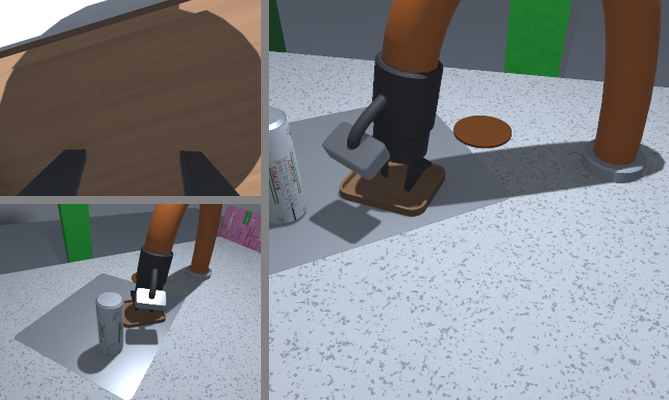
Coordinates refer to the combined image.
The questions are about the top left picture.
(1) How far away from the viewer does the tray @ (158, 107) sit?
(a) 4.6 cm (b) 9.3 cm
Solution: b
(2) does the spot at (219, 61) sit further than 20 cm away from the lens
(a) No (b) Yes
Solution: a
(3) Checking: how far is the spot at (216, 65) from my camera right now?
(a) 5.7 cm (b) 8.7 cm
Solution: b
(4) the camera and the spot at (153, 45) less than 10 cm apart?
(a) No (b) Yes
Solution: b
